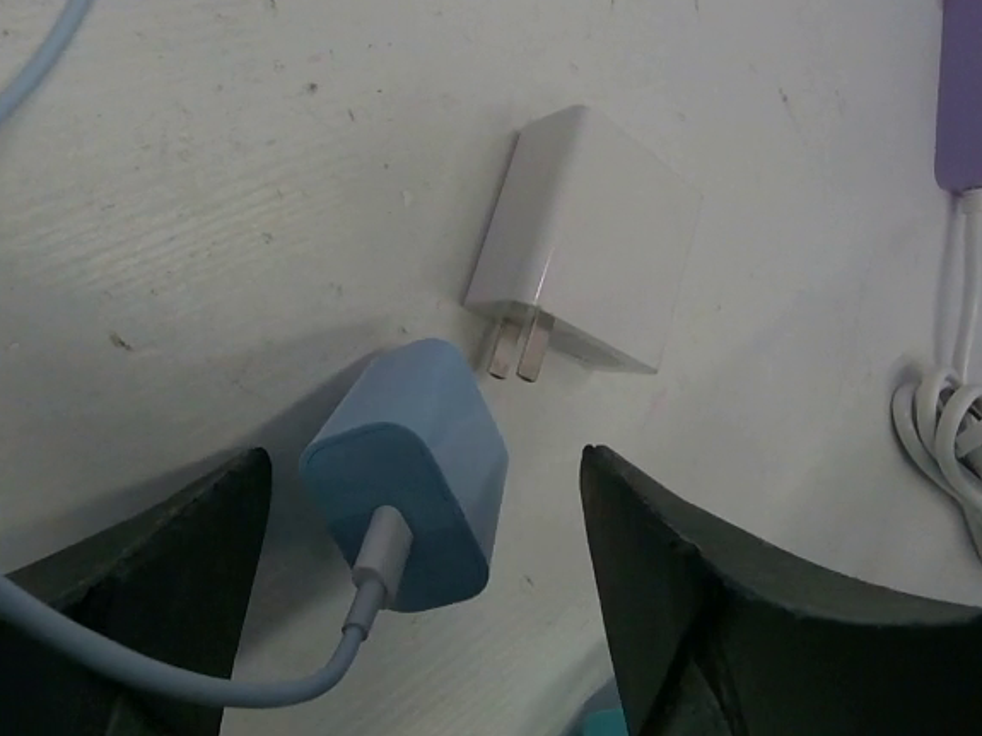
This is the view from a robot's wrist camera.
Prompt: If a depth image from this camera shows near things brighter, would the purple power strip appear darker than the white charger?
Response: Yes.

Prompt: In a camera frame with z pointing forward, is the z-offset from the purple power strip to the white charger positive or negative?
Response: Negative.

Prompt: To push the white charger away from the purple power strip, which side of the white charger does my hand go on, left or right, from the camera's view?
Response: Right.

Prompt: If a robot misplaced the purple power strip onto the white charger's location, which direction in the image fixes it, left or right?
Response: Right.

